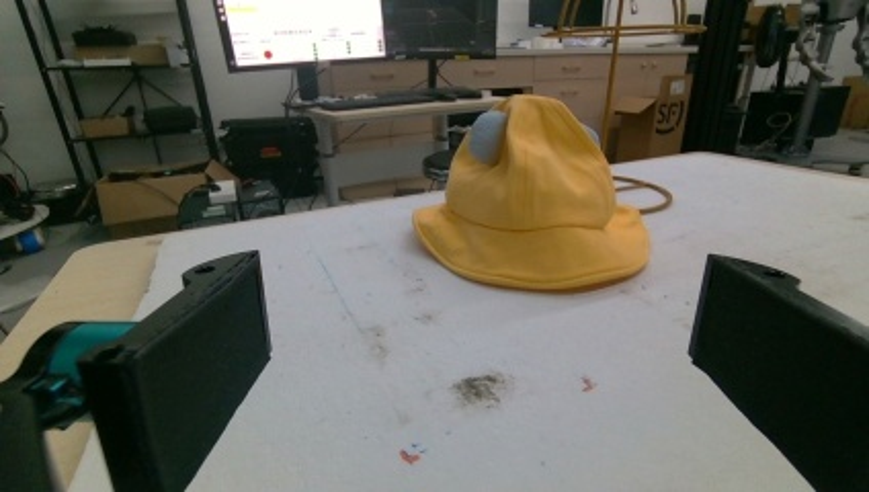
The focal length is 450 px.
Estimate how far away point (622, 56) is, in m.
3.051
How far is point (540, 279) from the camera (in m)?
0.315
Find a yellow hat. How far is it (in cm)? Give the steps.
Location: (531, 230)
Edges: (447, 268), (606, 162)
Size in pixels = √((606 − 447)² + (268 − 162)²) = 191 px
True size ≈ 14.8 cm
Depth = focal length × true size / size in pixels = 450 × 14.8 / 191 = 34.9 cm
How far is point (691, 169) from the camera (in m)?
0.638
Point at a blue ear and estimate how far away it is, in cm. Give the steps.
Location: (490, 126)
Edges: (479, 161), (493, 112)
Size in pixels = √((493 − 479)² + (161 − 112)²) = 51 px
True size ≈ 4.0 cm
Depth = focal length × true size / size in pixels = 450 × 4.0 / 51 = 35.3 cm
